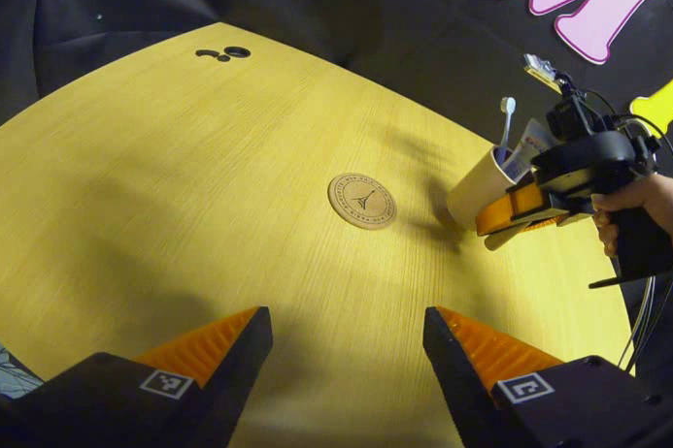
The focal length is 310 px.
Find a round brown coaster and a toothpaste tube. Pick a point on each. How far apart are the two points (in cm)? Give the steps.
Round brown coaster: pixel (363, 200), depth ≈ 39.2 cm
Toothpaste tube: pixel (530, 145), depth ≈ 30.6 cm
Difference in the image plane ≈ 19.9 cm
Depth difference = 39.2 − 30.6 = 8.6 cm
Distance = √(difference in the image plane² + depth difference²) = √(19.9² + 8.6²) = 21.7 cm
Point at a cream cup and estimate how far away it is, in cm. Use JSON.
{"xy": [479, 187], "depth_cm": 35.6}
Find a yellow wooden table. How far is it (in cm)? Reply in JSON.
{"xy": [140, 189], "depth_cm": 26.8}
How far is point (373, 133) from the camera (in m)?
0.512
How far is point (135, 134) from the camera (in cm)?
30.9
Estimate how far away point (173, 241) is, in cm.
25.0
